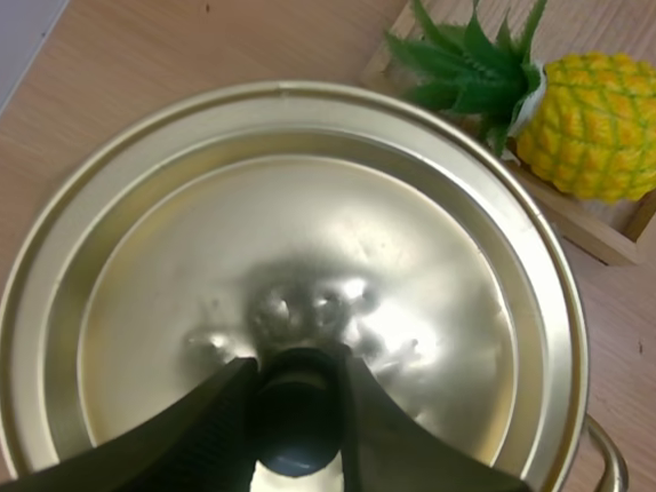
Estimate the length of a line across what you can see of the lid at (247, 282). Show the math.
Actual span ≈ 16.3 cm
Endpoints: (14, 270), (579, 301)
Span in pixels = sqrt((579 - 14)^2 + (301 - 270)^2) = 566 px
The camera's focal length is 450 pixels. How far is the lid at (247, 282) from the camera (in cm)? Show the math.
Distance from the camera = focal length * actual span / span in pixels = 450 * 16.3 / 566 = 13.0 cm
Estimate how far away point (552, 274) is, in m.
0.131
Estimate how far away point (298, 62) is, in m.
0.226
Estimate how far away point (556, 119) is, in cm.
17.2
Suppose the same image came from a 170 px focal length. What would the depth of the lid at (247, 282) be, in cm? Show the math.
Distance from the camera = focal length * actual span / span in pixels = 170 * 16.3 / 566 = 4.9 cm
